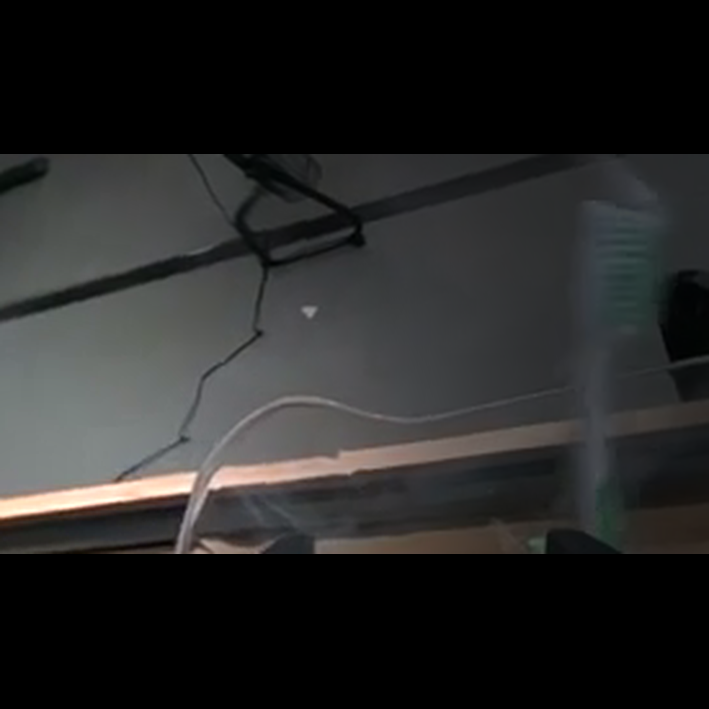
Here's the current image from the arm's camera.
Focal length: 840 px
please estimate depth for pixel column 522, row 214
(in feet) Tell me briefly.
Roughly 5.8 ft from the viewpoint.
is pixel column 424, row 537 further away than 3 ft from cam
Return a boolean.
False
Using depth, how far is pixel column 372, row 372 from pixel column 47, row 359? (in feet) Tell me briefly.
About 3.3 ft, straight-line.
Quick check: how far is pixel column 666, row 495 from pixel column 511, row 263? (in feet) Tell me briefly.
Estimated: 4.7 ft.
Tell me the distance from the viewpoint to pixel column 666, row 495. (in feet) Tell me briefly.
Somewhere near 0.9 ft.
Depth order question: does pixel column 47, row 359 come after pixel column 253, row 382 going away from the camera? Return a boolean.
True
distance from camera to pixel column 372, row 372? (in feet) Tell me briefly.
Close to 5.5 ft.
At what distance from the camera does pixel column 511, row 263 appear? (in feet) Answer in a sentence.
It's 5.5 ft away.
